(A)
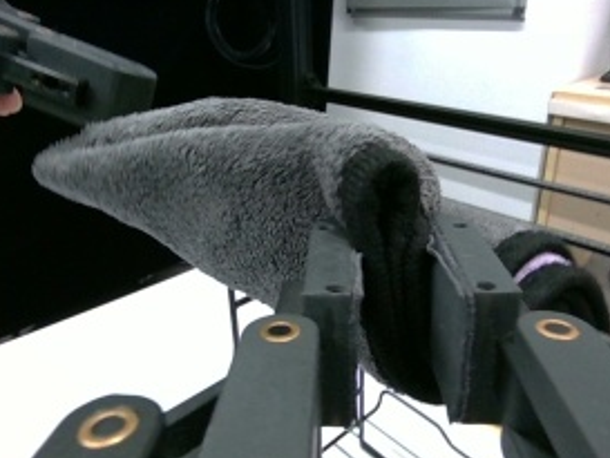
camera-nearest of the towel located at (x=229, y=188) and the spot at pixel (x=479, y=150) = towel located at (x=229, y=188)
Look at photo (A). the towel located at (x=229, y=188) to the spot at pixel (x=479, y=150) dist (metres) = 1.48
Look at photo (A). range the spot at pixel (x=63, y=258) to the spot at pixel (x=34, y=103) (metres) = 1.49
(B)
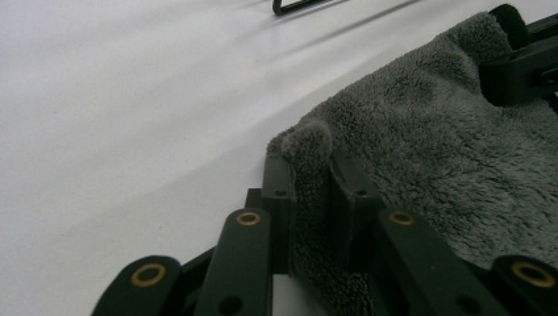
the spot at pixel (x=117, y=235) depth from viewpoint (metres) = 0.10
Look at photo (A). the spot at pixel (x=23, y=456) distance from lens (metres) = 0.43
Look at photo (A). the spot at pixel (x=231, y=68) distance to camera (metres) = 1.55
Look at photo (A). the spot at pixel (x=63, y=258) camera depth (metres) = 1.52
